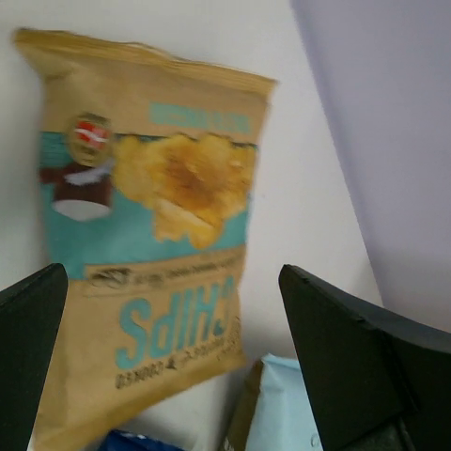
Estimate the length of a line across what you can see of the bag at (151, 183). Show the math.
Real span ~ 26.2 cm
Edges: (144, 46), (162, 398)
Apparent span = sqrt((162 - 144)**2 + (398 - 46)**2) = 352 px
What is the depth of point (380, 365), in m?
0.080
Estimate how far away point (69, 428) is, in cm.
25.2
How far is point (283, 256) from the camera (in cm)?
46.1
